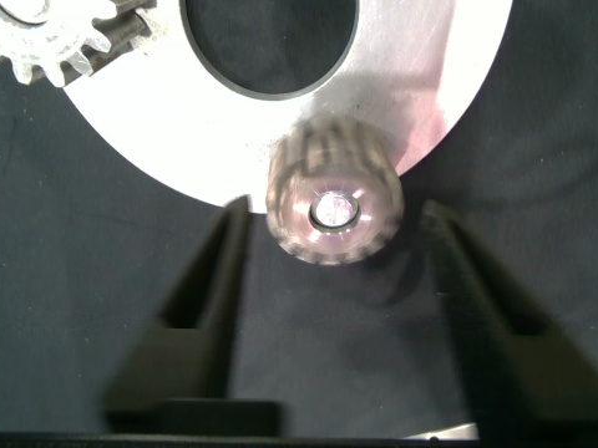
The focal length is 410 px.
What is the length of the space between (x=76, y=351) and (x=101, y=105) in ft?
0.461

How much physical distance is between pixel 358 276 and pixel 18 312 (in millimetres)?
161

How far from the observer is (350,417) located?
0.247 meters

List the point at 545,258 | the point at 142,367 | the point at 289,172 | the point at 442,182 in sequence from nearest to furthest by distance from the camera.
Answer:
the point at 142,367 < the point at 289,172 < the point at 442,182 < the point at 545,258

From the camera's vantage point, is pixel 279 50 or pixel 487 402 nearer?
pixel 487 402

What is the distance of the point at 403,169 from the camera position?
0.464 feet

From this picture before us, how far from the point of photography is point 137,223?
0.163 metres

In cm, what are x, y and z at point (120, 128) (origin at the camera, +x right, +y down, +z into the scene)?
(-5.9, -3.1, 13.3)

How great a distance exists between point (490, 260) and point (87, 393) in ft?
0.754

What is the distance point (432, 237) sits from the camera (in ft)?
0.387

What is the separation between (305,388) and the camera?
230mm

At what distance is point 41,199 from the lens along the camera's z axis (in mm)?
156

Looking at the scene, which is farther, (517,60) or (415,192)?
(415,192)

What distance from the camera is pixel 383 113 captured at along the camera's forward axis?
13.2 cm

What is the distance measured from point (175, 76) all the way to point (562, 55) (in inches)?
4.84

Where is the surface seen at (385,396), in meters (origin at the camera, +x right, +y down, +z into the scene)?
(0.051, 0.101, 0.235)

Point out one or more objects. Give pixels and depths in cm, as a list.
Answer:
- silver plate [155,137]: 13.5 cm
- pointed-toothed gear [11,37]: 9.1 cm
- smaller gear [333,209]: 10.8 cm

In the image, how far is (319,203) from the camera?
10.7 cm
